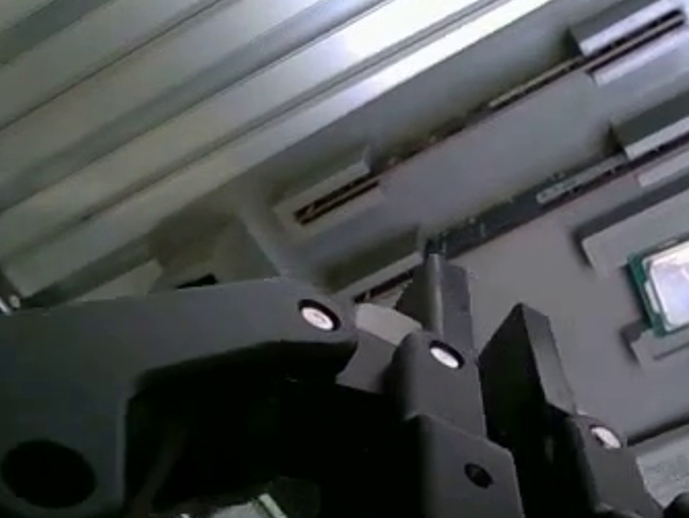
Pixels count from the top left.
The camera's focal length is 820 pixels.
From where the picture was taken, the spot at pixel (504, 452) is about 9.4 cm away.
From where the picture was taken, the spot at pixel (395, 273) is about 28.0 cm away.
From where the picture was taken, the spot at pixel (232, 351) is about 9.5 cm away.
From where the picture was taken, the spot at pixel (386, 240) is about 29.8 cm away.
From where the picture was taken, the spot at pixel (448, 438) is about 9.1 cm away.
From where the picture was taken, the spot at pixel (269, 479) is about 10.4 cm away.
